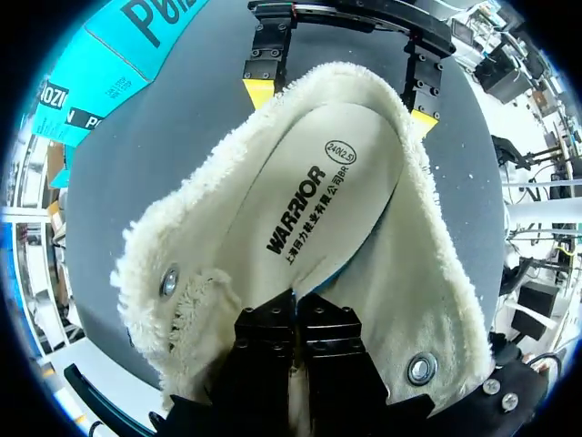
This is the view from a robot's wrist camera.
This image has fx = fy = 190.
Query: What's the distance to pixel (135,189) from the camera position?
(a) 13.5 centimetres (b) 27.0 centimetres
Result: a
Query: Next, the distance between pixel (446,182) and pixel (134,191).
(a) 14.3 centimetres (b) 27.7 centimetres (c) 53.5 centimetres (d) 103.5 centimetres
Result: b
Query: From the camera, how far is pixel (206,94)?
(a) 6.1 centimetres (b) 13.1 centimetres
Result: b
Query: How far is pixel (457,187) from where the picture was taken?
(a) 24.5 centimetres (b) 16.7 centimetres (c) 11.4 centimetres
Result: c
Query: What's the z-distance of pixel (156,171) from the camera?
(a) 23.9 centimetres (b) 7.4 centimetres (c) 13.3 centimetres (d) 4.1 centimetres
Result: c
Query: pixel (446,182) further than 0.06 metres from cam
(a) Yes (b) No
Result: a
